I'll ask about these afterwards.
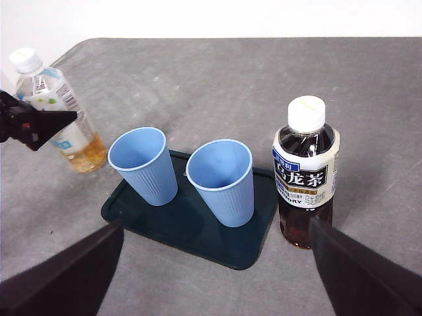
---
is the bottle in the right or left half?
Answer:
left
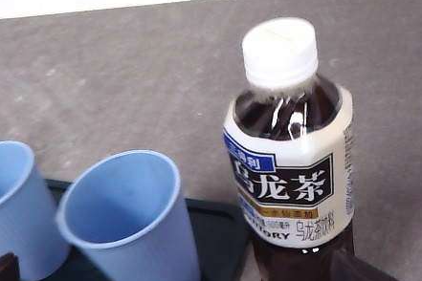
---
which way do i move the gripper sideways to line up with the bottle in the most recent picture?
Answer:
right
